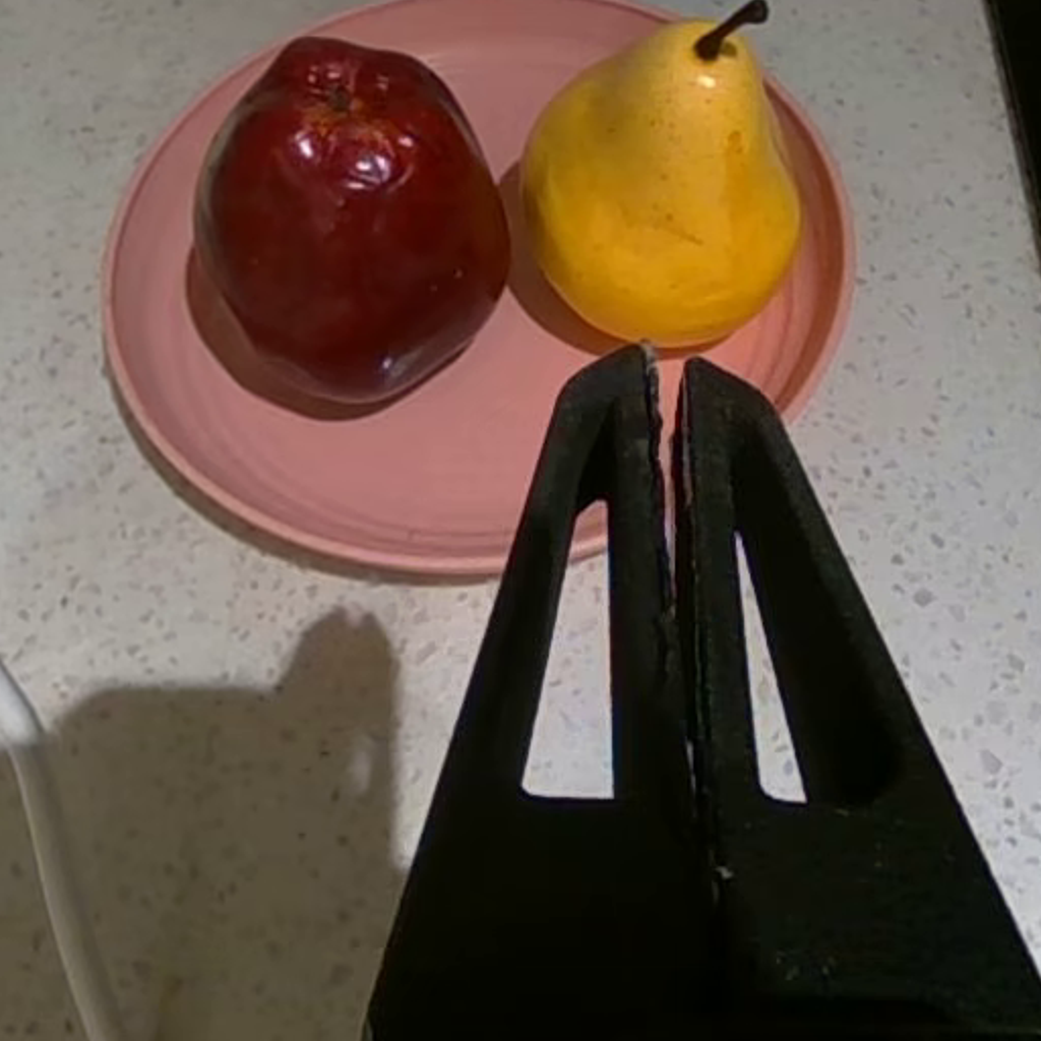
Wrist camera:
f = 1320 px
If the yellow pear were moved slightly leftward in the frame, would it get farther from the dark red apple in the image?
no

Reading the objects left to right like words in a sentence, does the dark red apple come after or before the yellow pear?
before

